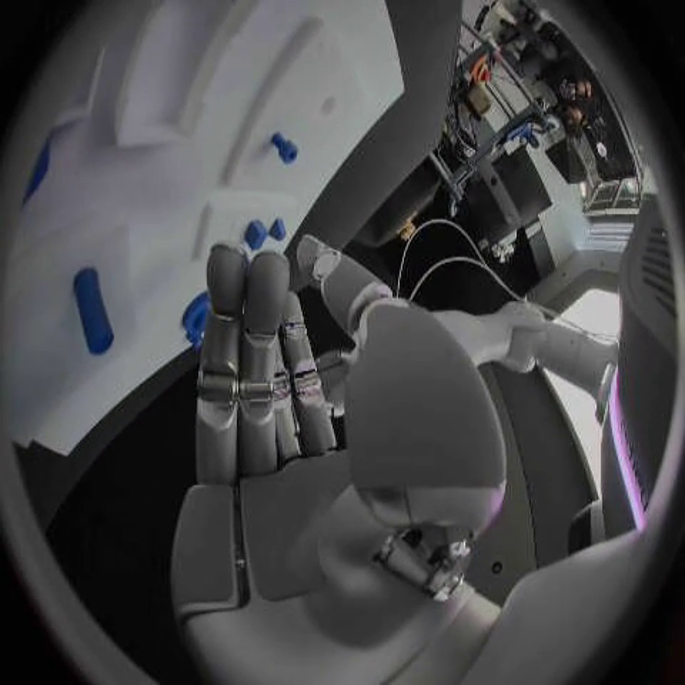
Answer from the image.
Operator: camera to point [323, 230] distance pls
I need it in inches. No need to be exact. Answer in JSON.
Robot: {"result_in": 15}
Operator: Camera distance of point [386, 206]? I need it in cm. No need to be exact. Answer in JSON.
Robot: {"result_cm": 115}
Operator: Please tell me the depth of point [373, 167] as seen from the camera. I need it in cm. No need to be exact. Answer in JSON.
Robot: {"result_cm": 29}
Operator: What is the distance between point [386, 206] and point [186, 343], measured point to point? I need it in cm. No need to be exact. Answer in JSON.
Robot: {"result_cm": 130}
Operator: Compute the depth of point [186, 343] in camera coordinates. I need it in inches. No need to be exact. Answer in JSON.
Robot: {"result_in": 9}
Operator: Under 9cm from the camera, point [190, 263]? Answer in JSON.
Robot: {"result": false}
